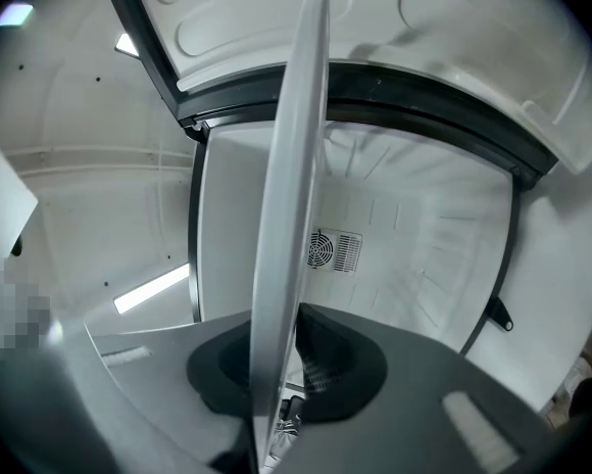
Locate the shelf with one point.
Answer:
[289,177]

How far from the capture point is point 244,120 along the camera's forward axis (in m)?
0.155

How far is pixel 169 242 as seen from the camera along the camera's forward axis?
2.130 m

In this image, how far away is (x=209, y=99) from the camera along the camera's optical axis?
0.116 m

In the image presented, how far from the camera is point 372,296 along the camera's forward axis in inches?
14.11

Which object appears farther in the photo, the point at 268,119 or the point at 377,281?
the point at 377,281

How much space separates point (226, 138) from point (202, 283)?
22.3 centimetres

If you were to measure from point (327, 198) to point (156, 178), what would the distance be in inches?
99.25

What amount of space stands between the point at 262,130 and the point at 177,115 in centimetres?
11.4

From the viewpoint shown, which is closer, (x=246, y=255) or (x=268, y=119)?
(x=268, y=119)

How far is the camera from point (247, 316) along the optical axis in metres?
0.083

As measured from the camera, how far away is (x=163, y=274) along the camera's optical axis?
1.556m

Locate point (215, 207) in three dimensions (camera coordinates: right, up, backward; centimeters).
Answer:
(-12.3, 4.4, -21.9)

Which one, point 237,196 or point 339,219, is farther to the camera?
point 339,219

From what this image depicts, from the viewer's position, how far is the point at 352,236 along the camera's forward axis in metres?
0.351

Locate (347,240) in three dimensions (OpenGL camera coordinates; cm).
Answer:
(12.2, -0.9, -35.5)

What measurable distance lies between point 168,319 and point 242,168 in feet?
10.683

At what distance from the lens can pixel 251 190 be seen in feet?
0.952
